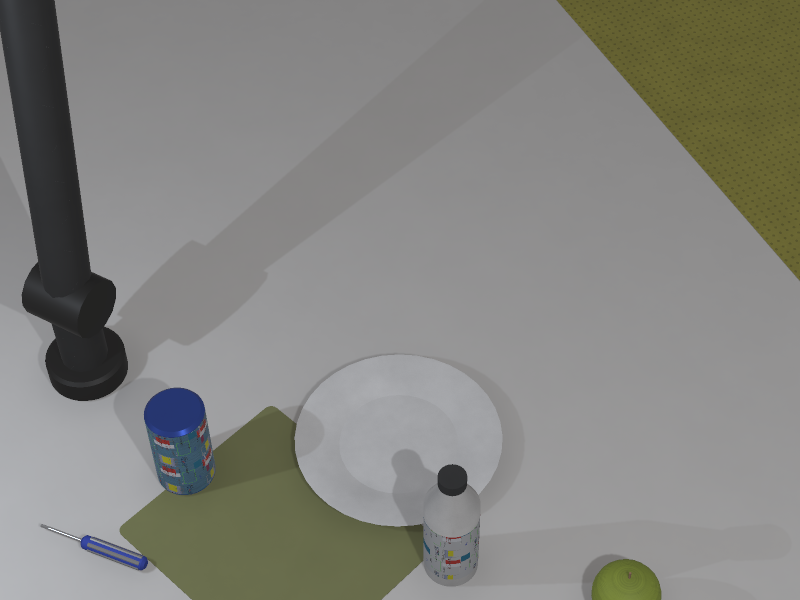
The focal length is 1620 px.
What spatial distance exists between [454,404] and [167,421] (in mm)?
346

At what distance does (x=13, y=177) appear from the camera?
2148 mm

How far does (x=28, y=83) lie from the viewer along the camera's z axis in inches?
62.46

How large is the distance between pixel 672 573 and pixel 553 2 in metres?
0.94

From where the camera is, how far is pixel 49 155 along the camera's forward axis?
1653mm

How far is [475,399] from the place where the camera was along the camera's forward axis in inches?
74.40

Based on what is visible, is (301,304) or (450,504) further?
(301,304)

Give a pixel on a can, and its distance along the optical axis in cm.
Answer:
(180, 440), 174.2 cm

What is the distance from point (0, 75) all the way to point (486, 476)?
948 millimetres

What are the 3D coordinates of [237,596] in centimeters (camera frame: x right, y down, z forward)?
(-17.5, 31.9, 174.6)

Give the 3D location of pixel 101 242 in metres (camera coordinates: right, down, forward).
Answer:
(-0.381, -0.073, 2.073)

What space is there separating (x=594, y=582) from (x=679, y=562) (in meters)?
0.12

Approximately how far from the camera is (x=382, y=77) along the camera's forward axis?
89.00 inches

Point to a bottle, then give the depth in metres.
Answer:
[451, 528], 1.658 metres

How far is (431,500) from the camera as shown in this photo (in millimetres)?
1662

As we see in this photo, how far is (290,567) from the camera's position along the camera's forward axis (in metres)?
1.77

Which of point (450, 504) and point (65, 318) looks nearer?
point (450, 504)

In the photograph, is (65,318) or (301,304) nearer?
(65,318)

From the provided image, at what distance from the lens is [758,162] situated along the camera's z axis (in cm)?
322.0
